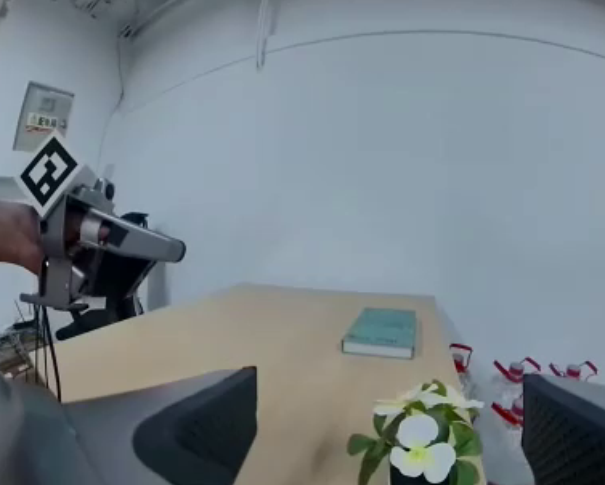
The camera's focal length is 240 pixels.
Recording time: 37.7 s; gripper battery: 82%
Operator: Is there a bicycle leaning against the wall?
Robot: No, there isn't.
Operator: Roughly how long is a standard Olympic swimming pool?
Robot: 50 metres
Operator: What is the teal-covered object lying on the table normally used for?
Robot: It is a book, normally used for reading.
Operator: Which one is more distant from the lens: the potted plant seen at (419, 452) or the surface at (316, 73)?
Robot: the surface at (316, 73)
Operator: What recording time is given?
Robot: 37.7 s
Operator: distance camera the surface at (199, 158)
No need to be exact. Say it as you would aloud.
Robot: one hundred fifty-five centimetres
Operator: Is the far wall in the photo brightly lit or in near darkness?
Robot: The far wall is fairly brightly lit.
